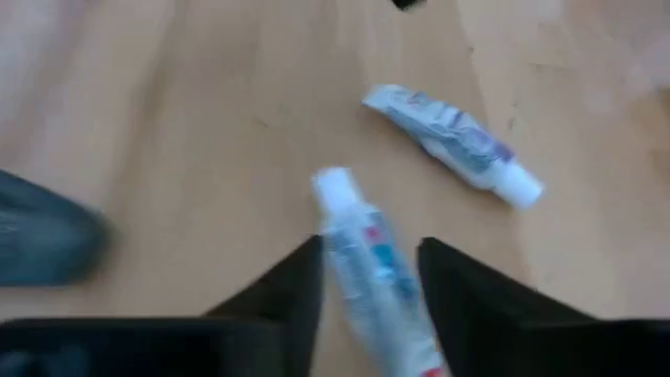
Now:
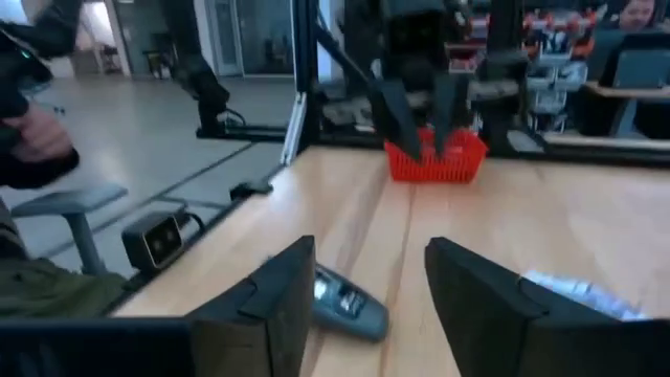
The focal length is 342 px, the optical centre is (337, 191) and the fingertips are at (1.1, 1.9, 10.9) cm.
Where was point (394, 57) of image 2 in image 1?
out of view
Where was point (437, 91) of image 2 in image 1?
out of view
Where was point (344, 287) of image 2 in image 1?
out of view
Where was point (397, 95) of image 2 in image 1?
out of view
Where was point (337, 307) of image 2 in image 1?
out of view
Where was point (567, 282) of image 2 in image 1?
[429, 108]
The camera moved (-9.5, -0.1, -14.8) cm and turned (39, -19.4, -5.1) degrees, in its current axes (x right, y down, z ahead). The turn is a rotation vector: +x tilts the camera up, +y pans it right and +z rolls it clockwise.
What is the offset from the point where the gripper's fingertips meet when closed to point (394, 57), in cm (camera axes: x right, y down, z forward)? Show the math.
Match in image 1: out of view, so can't triangulate
Depth ~ 29.3 cm
Right of the camera = (x - centre x) * depth / focal length = (394 - 337) * 29.3 / 342 = 4.9 cm
Down from the camera = (y - centre y) * depth / focal length = (57 - 191) * 29.3 / 342 = -11.5 cm
From the fingertips = (right, down, depth) - fingertips = (4.9, -11.5, 29.3) - (1.1, 1.9, 10.9) = (3.8, -13.4, 18.4) cm
Between the fingers? no
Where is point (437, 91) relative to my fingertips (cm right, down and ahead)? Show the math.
Match in image 1: out of view, so can't triangulate
Depth ~ 27.1 cm
Right of the camera = (x - centre x) * depth / focal length = (437 - 337) * 27.1 / 342 = 7.9 cm
Down from the camera = (y - centre y) * depth / focal length = (91 - 191) * 27.1 / 342 = -7.9 cm
From the fingertips = (right, down, depth) - fingertips = (7.9, -7.9, 27.1) - (1.1, 1.9, 10.9) = (6.8, -9.8, 16.2) cm
Between the fingers? no
